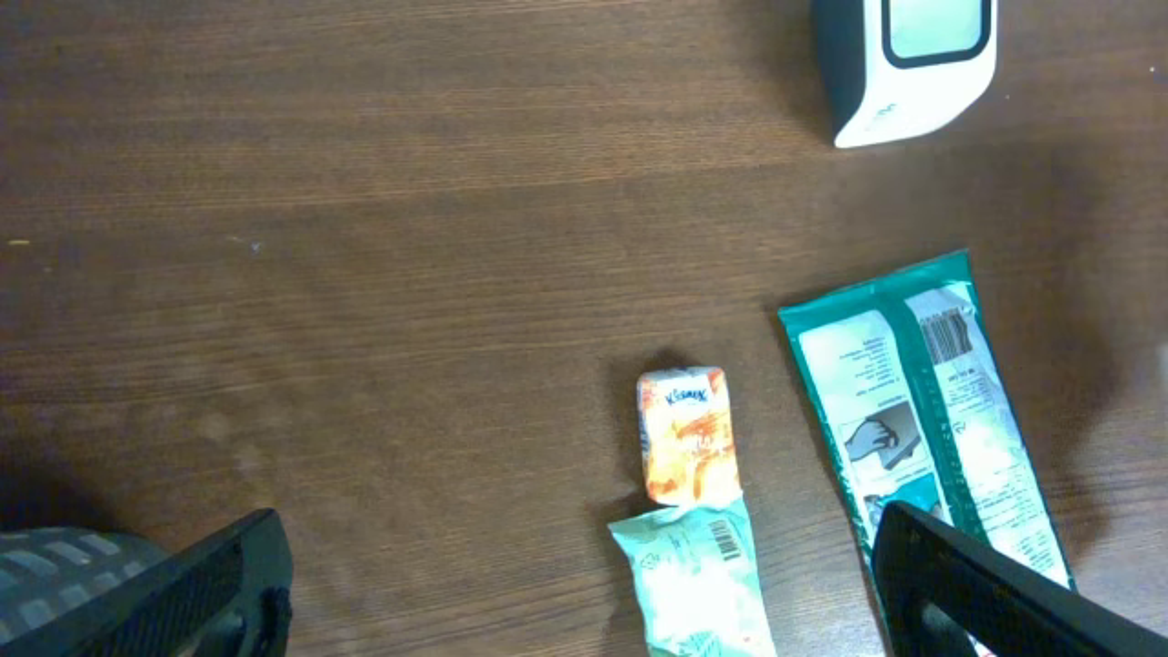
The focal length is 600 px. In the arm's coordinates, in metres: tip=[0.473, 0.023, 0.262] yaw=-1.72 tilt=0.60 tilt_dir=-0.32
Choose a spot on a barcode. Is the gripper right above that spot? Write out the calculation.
Barcode: at (946, 334)
Where the gripper would land: (529, 444)
Error right in the picture ≈ 0.270 m
Error up in the picture ≈ 0.072 m
Picture right, in the arm's axes = (cos(yaw), sin(yaw)) = (cos(-1.72), sin(-1.72)) = (-0.149, -0.989)
Picture up, in the arm's axes = (-sin(yaw), cos(yaw)) = (0.989, -0.149)
Move = error right × picture right + error up × picture up = 0.270 × (-0.149, -0.989) + 0.072 × (0.989, -0.149) = (0.031, -0.278) m
Target = tip + move = (0.473, 0.023) + (0.031, -0.278) = (0.504, -0.255) m
Distance to move = √(0.031² + (-0.278)²) = 0.280 m
Lined up (within 0.02 m)? 0.280 ≥ 0.02, so no
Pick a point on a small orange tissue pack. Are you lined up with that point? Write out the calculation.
Small orange tissue pack: at (683, 395)
Where the gripper would land: (529, 444)
Error right in the picture ≈ 0.088 m
Error up in the picture ≈ 0.030 m
Picture right, in the arm's axes = (cos(yaw), sin(yaw)) = (cos(-1.72), sin(-1.72)) = (-0.149, -0.989)
Picture up, in the arm's axes = (-sin(yaw), cos(yaw)) = (0.989, -0.149)
Move = error right × picture right + error up × picture up = 0.088 × (-0.149, -0.989) + 0.030 × (0.989, -0.149) = (0.017, -0.092) m
Target = tip + move = (0.473, 0.023) + (0.017, -0.092) = (0.490, -0.069) m
Distance to move = √(0.017² + (-0.092)²) = 0.094 m
Lined up (within 0.02 m)? 0.094 ≥ 0.02, so no
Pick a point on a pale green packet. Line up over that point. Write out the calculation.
Pale green packet: at (687, 546)
Where the gripper would land: (529, 444)
Error right in the picture ≈ 0.089 m
Error up in the picture ≈ -0.055 m
Picture right, in the arm's axes = (cos(yaw), sin(yaw)) = (cos(-1.72), sin(-1.72)) = (-0.149, -0.989)
Picture up, in the arm's axes = (-sin(yaw), cos(yaw)) = (0.989, -0.149)
Move = error right × picture right + error up × picture up = 0.089 × (-0.149, -0.989) + (-0.055) × (0.989, -0.149) = (-0.068, -0.080) m
Target = tip + move = (0.473, 0.023) + (-0.068, -0.080) = (0.405, -0.057) m
Distance to move = √((-0.068)² + (-0.080)²) = 0.105 m
Lined up already (within 0.02 m)? 0.105 ≥ 0.02, so no
